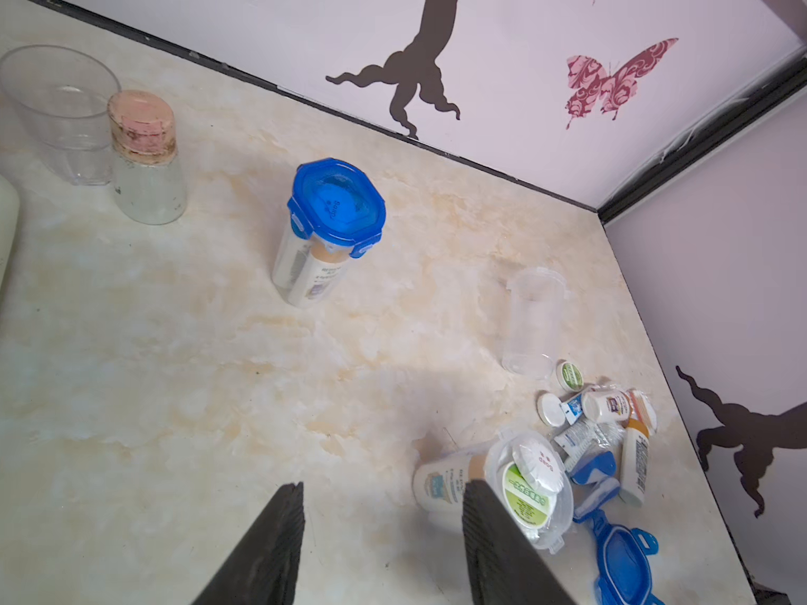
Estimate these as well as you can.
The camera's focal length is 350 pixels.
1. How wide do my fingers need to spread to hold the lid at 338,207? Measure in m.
0.083 meters
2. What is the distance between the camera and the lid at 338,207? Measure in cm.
30.6 centimeters
